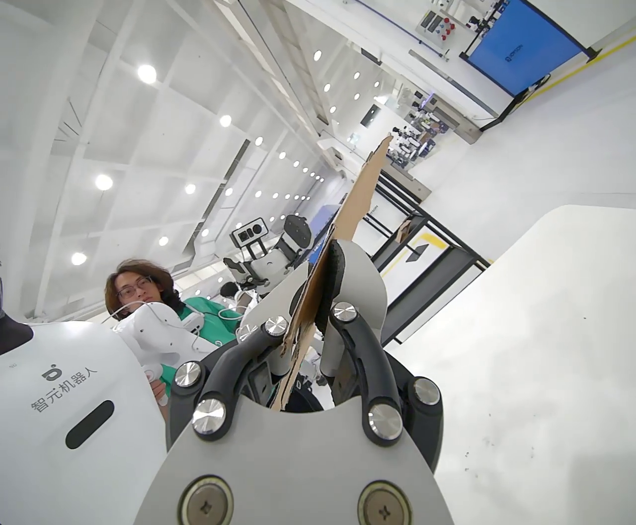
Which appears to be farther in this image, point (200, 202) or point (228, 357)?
point (200, 202)

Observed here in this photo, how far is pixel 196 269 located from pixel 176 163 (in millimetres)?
2513

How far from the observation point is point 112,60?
8.042ft

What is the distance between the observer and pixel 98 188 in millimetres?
3177

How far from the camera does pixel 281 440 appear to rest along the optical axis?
56 mm

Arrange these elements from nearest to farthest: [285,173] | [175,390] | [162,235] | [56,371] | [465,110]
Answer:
[175,390] → [56,371] → [465,110] → [162,235] → [285,173]

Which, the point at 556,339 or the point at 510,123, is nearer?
the point at 556,339

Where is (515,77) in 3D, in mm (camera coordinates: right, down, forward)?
(2652, -2293, 2574)

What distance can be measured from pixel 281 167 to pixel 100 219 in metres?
3.928

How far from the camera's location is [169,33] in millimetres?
2774

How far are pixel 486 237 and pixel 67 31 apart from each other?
13.382ft

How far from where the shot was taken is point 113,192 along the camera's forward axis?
3.373m

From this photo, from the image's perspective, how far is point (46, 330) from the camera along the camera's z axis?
338 millimetres

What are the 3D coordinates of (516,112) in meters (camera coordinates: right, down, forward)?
(2.857, -2.006, 2.835)

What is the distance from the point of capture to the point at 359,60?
4880mm

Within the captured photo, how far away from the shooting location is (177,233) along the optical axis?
4.827m

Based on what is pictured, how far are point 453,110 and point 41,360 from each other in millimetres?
4804
